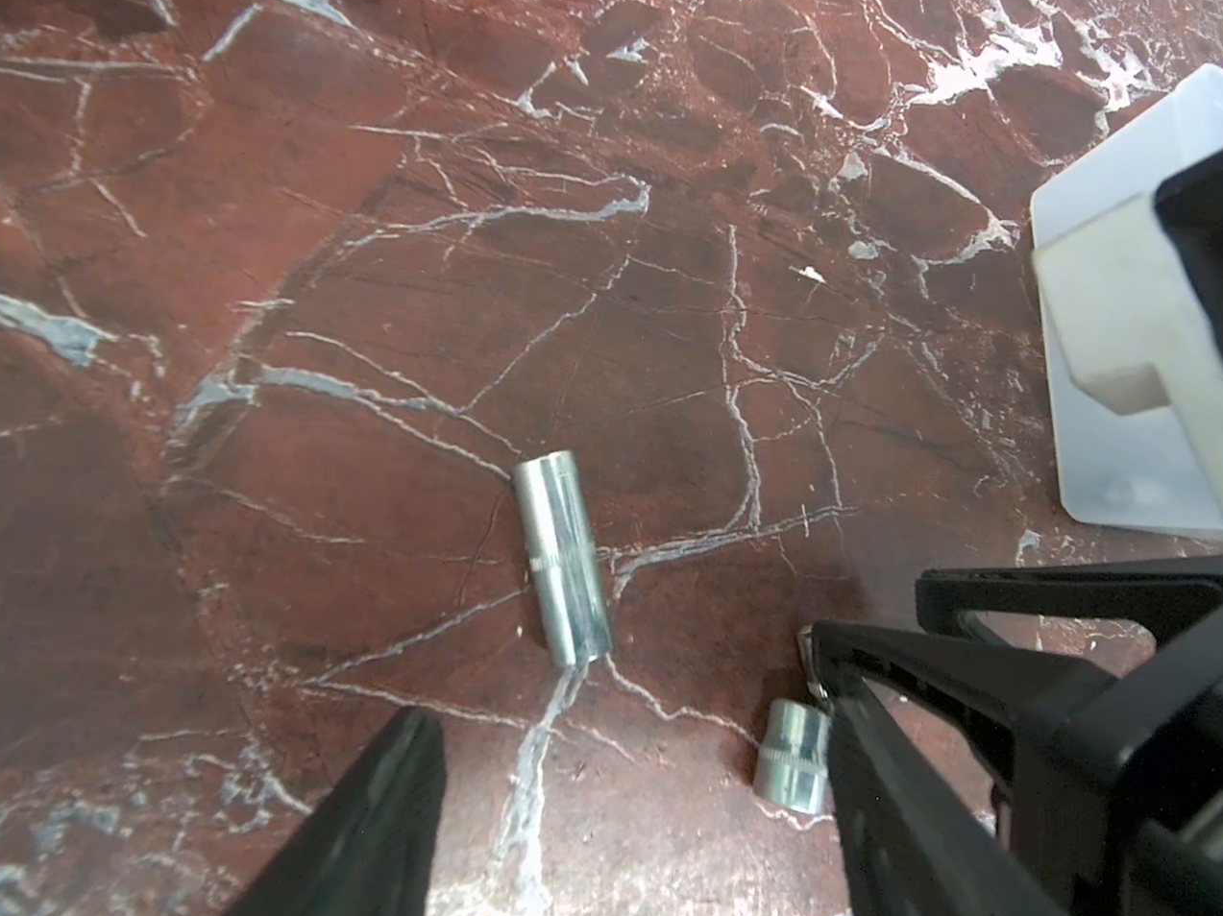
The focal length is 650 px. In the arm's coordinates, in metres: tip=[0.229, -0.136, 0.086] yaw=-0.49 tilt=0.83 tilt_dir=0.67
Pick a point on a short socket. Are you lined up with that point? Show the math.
Short socket: at (790, 755)
Spot straight below the gripper: (514, 658)
Offset right in the picture ≈ 0.071 m
Offset up in the picture ≈ -0.025 m
Picture right, in the arm's axes = (cos(yaw), sin(yaw)) = (cos(-0.49), sin(-0.49)) = (0.882, -0.471)
Picture up, in the arm's axes = (-sin(yaw), cos(yaw)) = (0.471, 0.882)
Move = offset right × picture right + offset up × picture up = 0.071 × (0.882, -0.471) + (-0.025) × (0.471, 0.882) = (0.051, -0.055) m
Target = tip + move = (0.229, -0.136) + (0.051, -0.055) = (0.280, -0.191) m
Distance to move = √(0.051² + (-0.055)²) = 0.075 m
Lined up (within 0.02 m)? 0.075 ≥ 0.02, so no
